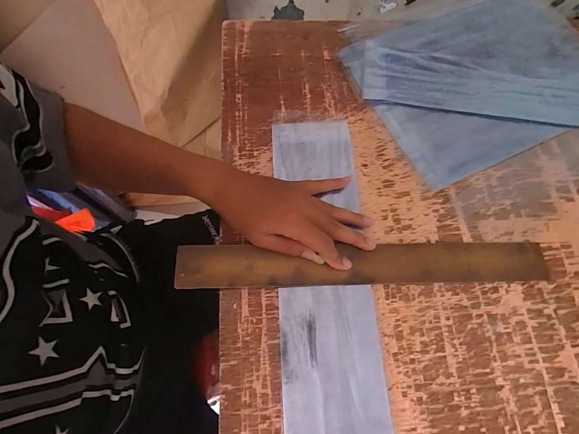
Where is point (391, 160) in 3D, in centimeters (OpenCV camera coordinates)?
(14.0, -7.7, 40.4)

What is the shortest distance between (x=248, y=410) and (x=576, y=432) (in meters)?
0.335

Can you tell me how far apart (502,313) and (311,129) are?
1.063 feet

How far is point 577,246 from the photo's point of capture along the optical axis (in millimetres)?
378

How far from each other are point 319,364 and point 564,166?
0.439 meters

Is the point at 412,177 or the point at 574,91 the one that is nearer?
the point at 412,177

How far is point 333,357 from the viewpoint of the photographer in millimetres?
309

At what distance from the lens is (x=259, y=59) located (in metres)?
0.461

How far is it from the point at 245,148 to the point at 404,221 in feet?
0.754

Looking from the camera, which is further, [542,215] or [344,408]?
[542,215]

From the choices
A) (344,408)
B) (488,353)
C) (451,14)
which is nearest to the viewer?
(344,408)

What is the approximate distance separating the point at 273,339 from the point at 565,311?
0.343m

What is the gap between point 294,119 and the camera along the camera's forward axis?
42.0 cm

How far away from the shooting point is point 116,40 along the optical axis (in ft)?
2.457

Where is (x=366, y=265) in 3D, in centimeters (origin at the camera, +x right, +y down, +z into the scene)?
(8.9, 5.6, 34.0)

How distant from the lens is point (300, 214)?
1.003 feet

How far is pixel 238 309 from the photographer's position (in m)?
0.325

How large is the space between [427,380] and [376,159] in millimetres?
268

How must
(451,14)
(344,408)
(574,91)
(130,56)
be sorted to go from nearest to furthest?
(344,408) → (574,91) → (451,14) → (130,56)

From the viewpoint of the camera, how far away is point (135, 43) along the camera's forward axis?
0.755 metres

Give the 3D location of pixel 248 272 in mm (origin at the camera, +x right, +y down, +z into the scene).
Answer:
(-45, 63, 330)

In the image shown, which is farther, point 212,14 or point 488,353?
point 212,14

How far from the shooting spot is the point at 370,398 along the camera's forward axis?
0.294 meters
